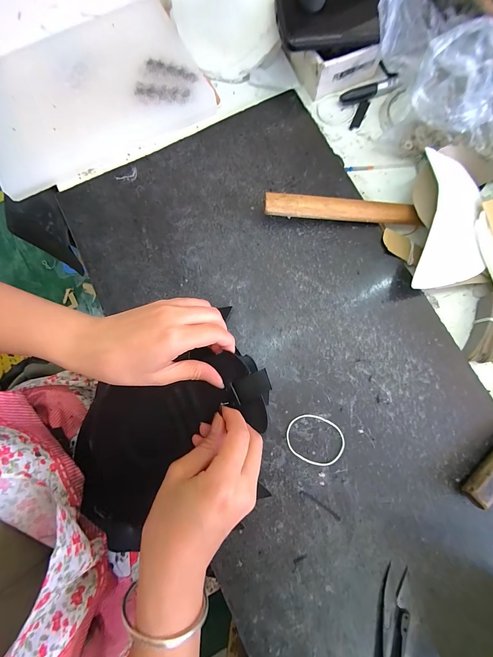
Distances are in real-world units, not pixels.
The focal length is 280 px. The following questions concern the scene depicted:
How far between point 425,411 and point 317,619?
231 mm

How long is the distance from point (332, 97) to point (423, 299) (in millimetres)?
305

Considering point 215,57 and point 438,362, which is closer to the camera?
point 438,362

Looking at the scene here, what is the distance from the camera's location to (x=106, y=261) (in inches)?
13.35

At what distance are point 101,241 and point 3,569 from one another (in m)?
0.309

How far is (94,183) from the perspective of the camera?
36.2 cm

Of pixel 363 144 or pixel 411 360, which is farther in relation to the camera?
pixel 363 144

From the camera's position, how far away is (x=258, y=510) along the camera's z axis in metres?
0.289

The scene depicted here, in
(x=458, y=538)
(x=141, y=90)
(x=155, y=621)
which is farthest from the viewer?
(x=141, y=90)

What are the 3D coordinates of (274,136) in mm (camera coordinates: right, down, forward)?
(37, -250, 365)

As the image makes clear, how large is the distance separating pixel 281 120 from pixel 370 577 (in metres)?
0.531

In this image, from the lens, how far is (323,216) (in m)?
0.325

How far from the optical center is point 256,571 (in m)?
0.280

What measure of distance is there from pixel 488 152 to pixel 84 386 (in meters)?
0.562

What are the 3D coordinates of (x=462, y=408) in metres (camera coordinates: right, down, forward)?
(0.234, 0.087, 0.303)

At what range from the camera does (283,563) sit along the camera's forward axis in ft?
0.920

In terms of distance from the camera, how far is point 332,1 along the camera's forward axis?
34.3cm

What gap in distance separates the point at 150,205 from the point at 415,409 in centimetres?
39.2

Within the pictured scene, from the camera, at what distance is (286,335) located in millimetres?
320

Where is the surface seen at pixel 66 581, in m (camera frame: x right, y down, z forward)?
(-0.107, 0.150, 0.167)

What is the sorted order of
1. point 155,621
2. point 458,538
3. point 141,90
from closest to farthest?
point 155,621
point 458,538
point 141,90

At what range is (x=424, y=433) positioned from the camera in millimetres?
300

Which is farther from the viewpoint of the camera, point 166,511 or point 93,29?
point 93,29
